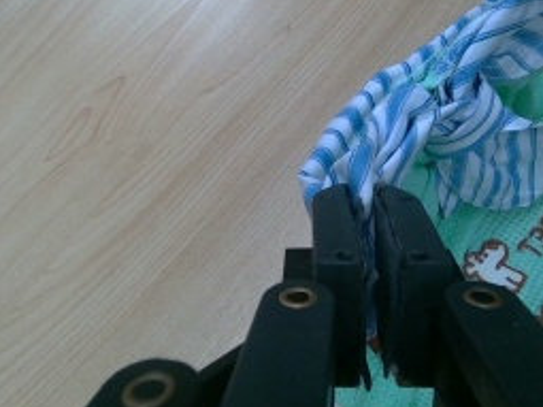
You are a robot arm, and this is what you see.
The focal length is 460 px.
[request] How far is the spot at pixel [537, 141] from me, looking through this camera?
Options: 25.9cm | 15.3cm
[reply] 15.3cm
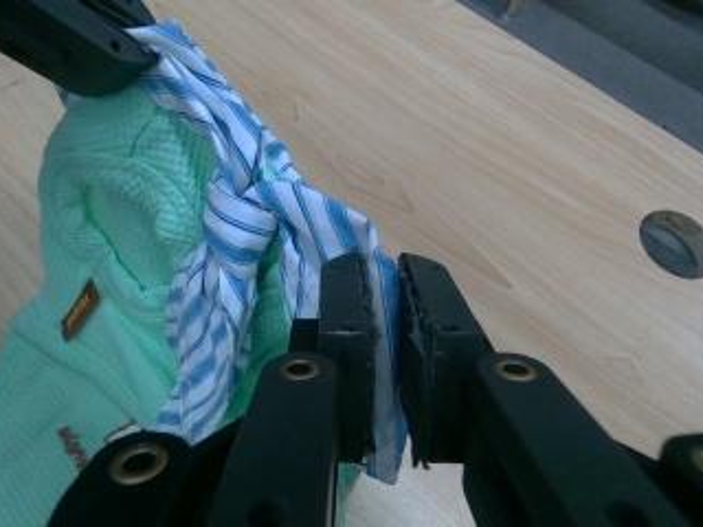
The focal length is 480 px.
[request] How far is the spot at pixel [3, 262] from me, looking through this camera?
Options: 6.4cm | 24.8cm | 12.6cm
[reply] 24.8cm
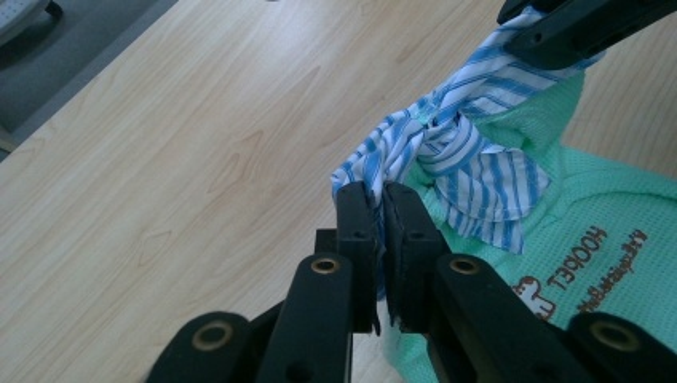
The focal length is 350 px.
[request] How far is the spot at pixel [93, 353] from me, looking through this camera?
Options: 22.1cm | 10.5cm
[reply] 22.1cm
